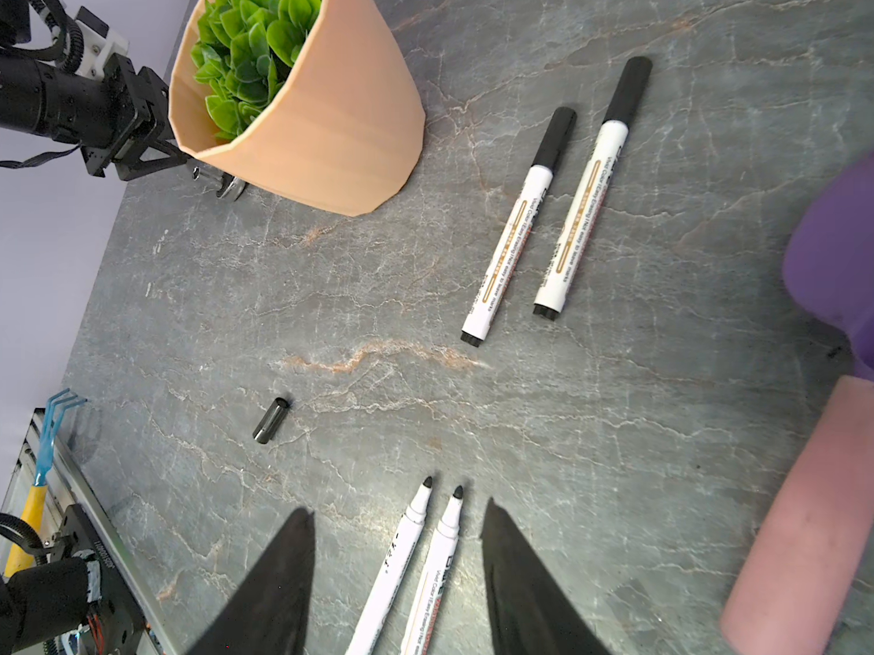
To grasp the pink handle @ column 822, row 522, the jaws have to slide right.
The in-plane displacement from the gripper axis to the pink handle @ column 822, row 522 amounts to 144 mm to the right and 32 mm down.
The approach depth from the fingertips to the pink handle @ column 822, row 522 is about 23 mm.
